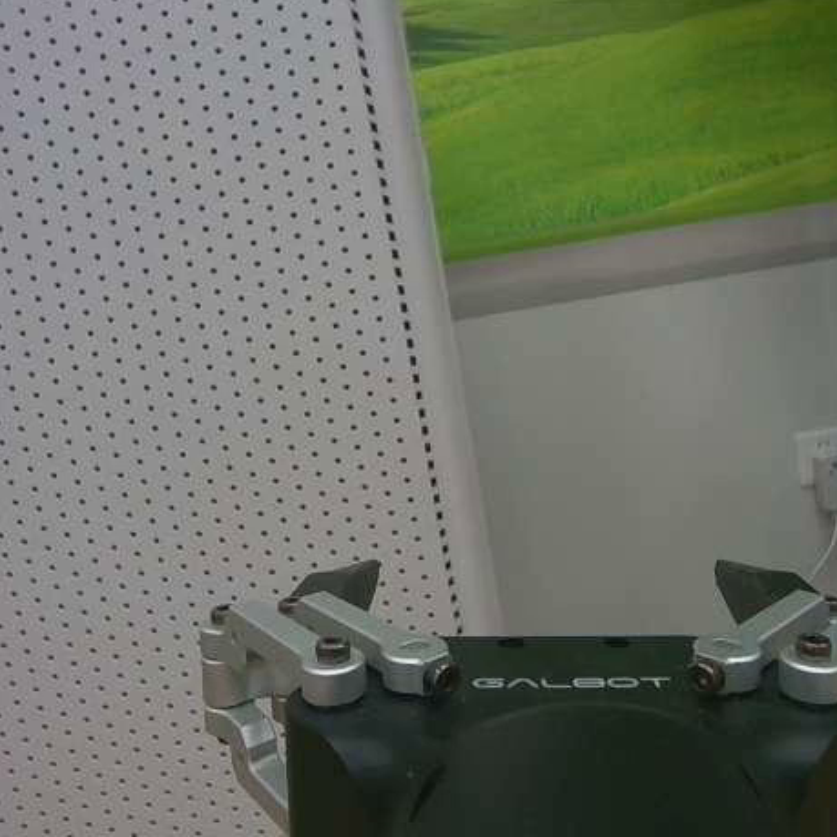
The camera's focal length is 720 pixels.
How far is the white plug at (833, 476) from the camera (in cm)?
110.0
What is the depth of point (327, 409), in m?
0.566
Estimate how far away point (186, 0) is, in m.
0.534
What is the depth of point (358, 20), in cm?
54.3
